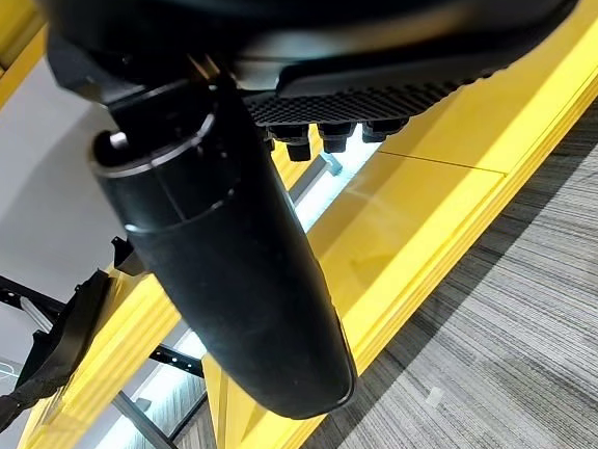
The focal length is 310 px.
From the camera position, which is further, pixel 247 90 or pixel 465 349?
pixel 465 349

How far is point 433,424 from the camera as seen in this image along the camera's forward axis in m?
0.627

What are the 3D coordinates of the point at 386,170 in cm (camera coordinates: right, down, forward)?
(24.2, -14.9, 86.3)

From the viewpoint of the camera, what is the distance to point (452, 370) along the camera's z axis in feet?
2.173

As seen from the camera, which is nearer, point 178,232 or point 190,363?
point 178,232

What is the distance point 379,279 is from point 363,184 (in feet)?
1.137

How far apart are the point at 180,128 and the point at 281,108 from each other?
27mm

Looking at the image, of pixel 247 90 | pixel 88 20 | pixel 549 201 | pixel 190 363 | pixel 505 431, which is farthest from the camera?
pixel 190 363

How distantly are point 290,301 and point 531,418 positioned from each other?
0.695 metres

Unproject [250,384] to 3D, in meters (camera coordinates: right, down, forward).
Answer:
(-0.014, 0.046, 0.089)

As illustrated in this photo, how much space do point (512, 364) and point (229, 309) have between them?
72.7 centimetres

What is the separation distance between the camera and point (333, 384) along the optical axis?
0.317ft

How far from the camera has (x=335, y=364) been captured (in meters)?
0.095

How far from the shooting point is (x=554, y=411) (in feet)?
1.688

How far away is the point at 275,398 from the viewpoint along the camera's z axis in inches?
3.70

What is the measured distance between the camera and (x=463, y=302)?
0.733 m

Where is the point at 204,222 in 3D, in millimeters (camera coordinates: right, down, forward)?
(-19, 0, 63)

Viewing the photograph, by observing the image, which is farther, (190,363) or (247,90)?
(190,363)

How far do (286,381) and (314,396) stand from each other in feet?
0.044

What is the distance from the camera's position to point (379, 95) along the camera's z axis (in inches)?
2.64

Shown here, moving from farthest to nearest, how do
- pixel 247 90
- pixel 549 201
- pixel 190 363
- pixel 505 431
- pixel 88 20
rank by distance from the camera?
pixel 190 363 > pixel 549 201 > pixel 505 431 > pixel 247 90 > pixel 88 20

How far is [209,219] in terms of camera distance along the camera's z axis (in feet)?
0.207

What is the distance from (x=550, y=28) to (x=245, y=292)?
0.246ft
